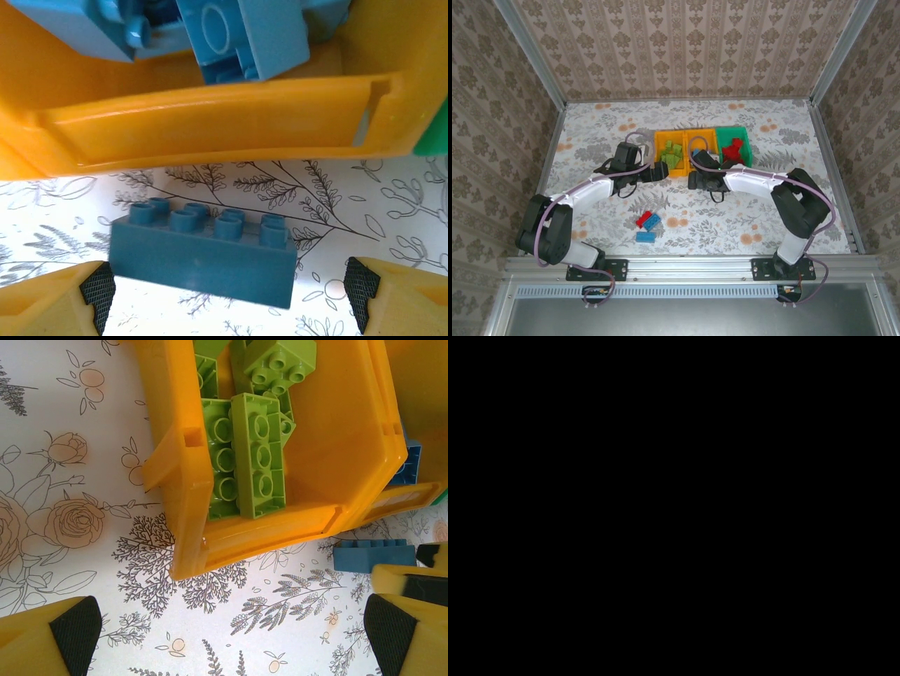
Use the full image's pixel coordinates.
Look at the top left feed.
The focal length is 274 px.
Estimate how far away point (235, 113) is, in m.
0.07
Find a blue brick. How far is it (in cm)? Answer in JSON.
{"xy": [203, 260], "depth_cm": 8.9}
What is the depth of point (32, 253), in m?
0.13
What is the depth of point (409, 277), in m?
0.07
